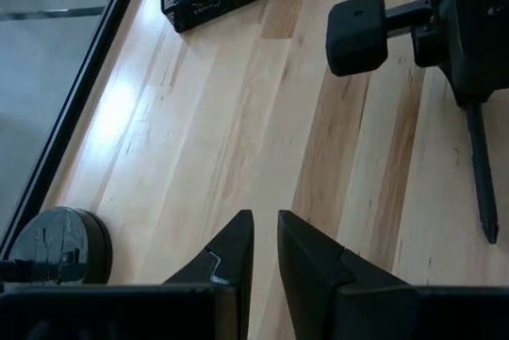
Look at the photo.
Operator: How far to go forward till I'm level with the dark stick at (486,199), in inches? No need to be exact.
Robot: Looks like 4in.
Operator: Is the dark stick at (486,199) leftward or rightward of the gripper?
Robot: Right.
